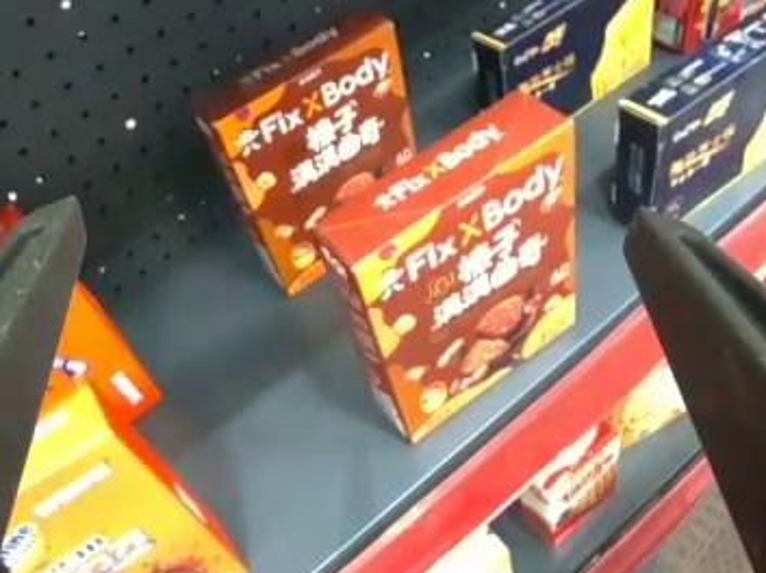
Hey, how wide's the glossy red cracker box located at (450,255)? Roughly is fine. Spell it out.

fourteen centimetres

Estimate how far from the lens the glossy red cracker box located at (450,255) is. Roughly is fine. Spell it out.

thirty-six centimetres

